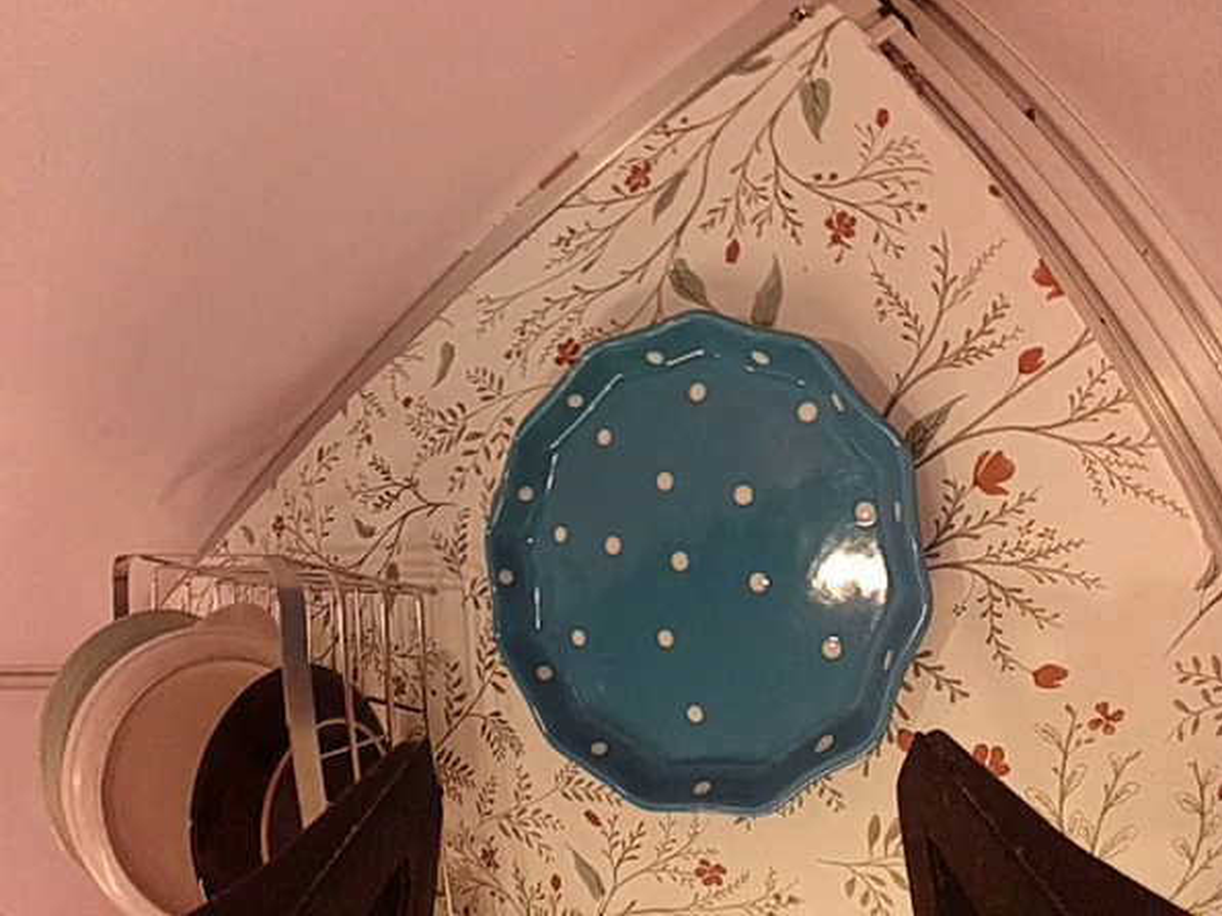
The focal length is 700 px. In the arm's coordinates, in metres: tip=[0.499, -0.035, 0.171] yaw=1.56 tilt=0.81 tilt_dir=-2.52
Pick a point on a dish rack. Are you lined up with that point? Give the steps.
Dish rack: at (354, 623)
Spot straight below the gripper: (896, 642)
Error right in the image ≈ -0.335 m
Error up in the image ≈ -0.015 m (measured parallel to the ground, though from here the point appears above the landing spot)
Image right, in the arm's axes = (cos(yaw), sin(yaw)) = (cos(1.56), sin(1.56)) = (0.011, 1.000)
Image up, in the arm's axes = (-sin(yaw), cos(yaw)) = (-1.000, 0.011)
Move = error right * image right + error up * image up = -0.335 * (0.011, 1.000) + (-0.015) * (-1.000, 0.011) = (0.011, -0.335) m
Goal = tip + move = (0.499, -0.035) + (0.011, -0.335) = (0.510, -0.370) m
Distance to move = sqrt(0.011^2 + (-0.335)^2) = 0.335 m
Lined up (within 0.02 m)? 0.335 >= 0.02, so no
